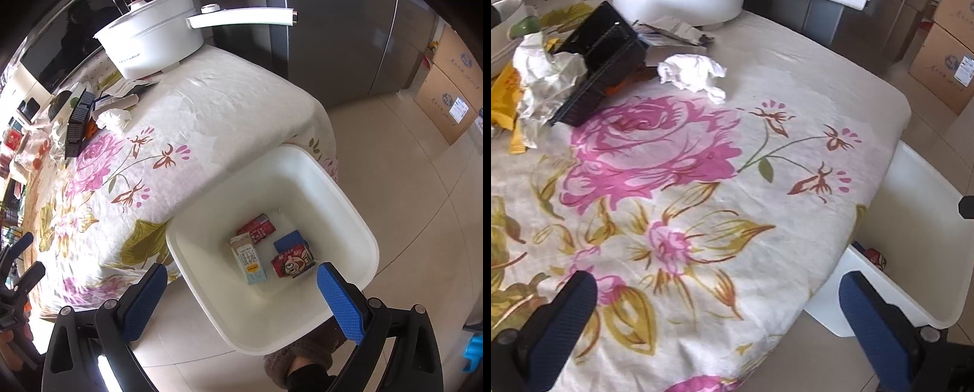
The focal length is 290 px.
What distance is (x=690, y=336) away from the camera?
6.71 inches

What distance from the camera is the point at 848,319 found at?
0.095 metres

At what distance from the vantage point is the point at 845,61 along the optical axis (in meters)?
0.392

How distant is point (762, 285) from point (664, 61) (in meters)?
0.238

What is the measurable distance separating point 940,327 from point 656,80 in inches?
16.70

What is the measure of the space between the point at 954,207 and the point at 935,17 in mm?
1036

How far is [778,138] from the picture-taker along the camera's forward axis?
270 mm

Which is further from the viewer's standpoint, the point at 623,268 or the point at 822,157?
the point at 822,157

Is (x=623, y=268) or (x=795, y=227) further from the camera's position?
(x=795, y=227)

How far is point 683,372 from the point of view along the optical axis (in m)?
0.159

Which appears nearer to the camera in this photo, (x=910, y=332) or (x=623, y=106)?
(x=910, y=332)

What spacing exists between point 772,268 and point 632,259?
9.9 cm

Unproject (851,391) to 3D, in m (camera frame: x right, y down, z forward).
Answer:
(0.227, 0.364, 0.417)

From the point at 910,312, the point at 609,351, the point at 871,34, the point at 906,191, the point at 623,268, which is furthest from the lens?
the point at 871,34

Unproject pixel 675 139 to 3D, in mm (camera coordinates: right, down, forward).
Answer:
(-50, -50, 252)

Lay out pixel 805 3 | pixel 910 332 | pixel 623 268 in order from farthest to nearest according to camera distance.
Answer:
pixel 805 3, pixel 623 268, pixel 910 332

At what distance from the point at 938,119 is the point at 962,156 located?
0.182 metres

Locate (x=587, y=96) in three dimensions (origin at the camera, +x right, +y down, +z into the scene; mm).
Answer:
(-126, -87, 220)

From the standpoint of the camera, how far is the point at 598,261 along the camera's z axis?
188mm

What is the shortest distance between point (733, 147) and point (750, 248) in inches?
3.79

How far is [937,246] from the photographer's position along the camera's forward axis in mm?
401

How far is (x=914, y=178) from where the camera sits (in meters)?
0.391

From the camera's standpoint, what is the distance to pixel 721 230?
210 millimetres
